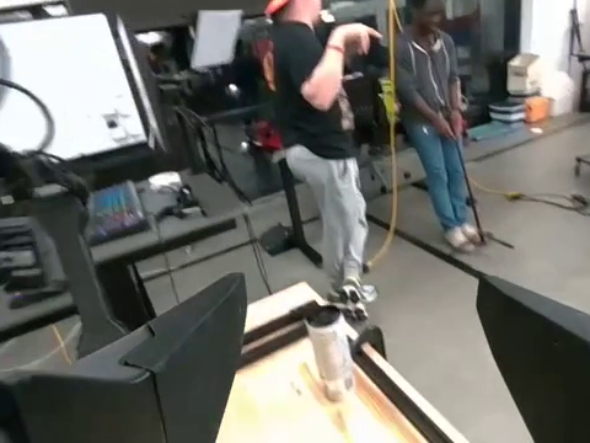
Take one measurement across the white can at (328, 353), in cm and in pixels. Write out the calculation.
True size ≈ 5.5 cm
Opposite edges: (314, 358), (349, 348)
Apparent size = √((349 - 314)² + (358 - 348)²) = 36 px
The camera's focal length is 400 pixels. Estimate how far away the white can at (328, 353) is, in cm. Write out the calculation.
Distance from the camera = focal length × true size / apparent size = 400 × 5.5 / 36 = 61.1 cm
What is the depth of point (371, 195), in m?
3.649
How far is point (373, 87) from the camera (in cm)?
244.6
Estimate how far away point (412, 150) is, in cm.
413.8
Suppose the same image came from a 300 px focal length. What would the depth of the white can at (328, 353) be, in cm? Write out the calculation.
Distance from the camera = focal length × true size / apparent size = 300 × 5.5 / 36 = 45.8 cm
